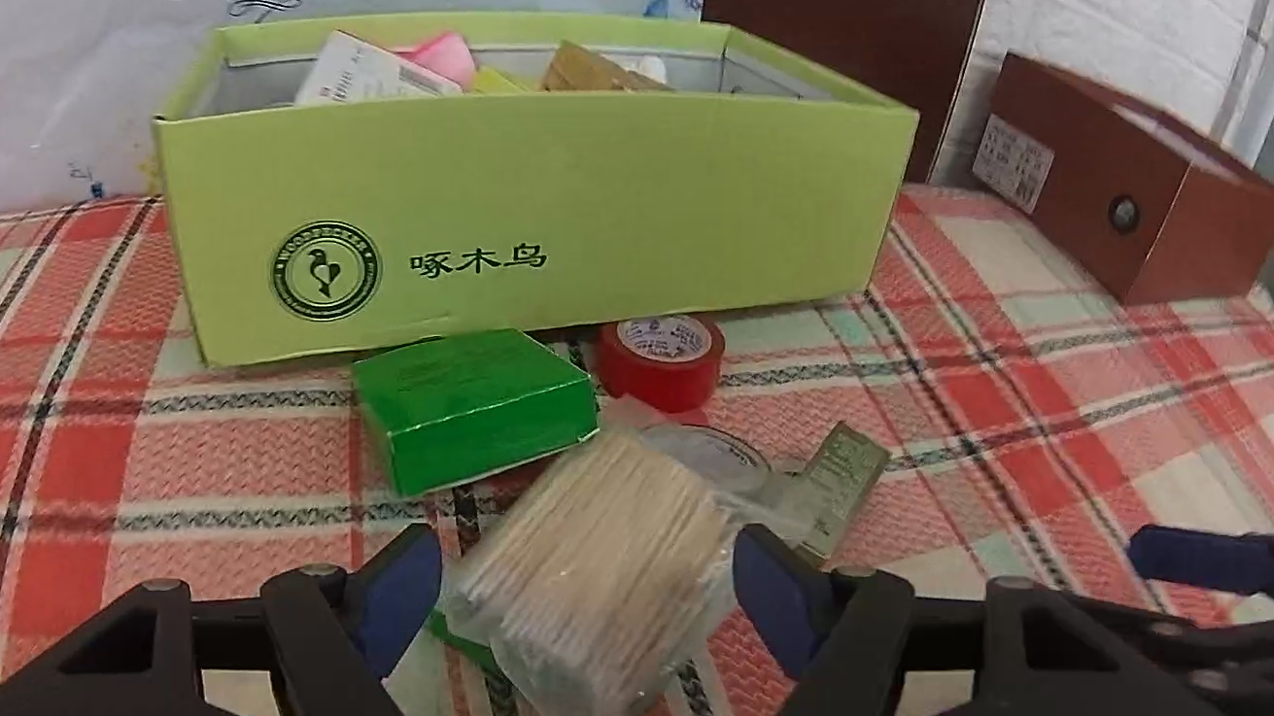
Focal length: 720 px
nearer of the maroon box seen at (1156, 211) and the green box seen at (460, 408) ... the green box
width across the green box seen at (460, 408) ... 6cm
d(the green box seen at (460, 408), the maroon box seen at (1156, 211)) ... 43cm
